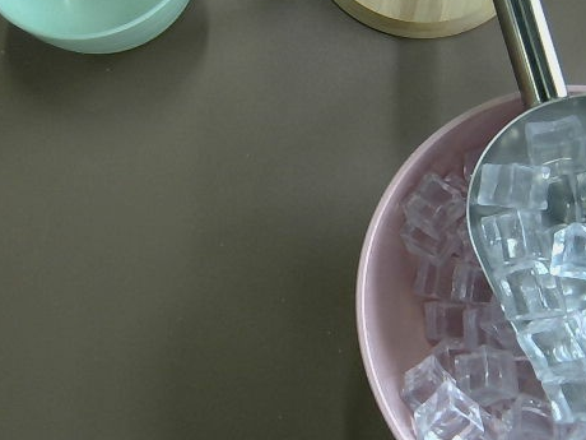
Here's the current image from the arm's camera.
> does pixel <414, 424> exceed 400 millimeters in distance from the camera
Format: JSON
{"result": false}
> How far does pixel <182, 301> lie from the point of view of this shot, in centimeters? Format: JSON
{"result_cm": 34.9}
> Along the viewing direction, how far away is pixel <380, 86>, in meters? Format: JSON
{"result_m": 0.369}
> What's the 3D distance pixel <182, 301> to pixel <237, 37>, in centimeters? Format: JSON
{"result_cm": 17.3}
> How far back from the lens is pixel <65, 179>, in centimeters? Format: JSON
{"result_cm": 37.0}
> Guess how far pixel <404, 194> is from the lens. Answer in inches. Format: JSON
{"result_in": 10.7}
